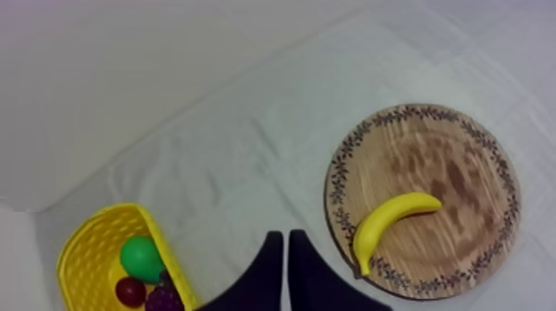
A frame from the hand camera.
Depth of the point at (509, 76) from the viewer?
49.6cm
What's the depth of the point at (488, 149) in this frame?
44.4cm
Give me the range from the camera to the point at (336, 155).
50.6cm
